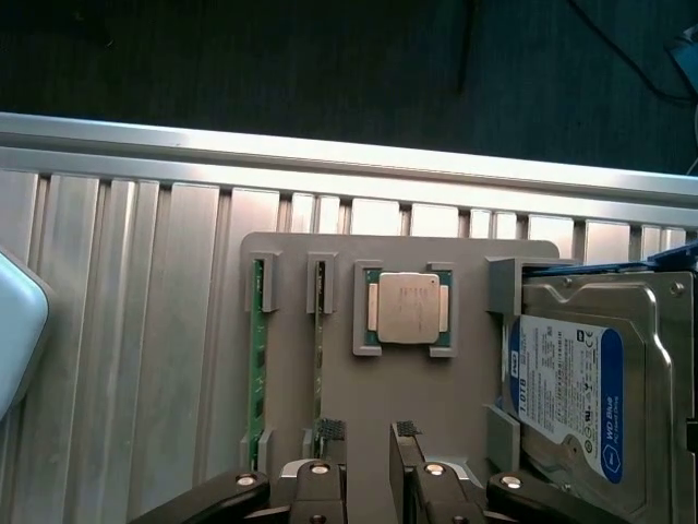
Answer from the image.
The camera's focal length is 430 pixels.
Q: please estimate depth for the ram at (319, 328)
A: 25.8 cm
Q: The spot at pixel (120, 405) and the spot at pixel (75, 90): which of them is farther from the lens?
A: the spot at pixel (75, 90)
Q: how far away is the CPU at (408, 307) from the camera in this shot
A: 26.3 cm
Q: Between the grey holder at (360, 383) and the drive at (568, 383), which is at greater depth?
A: the grey holder
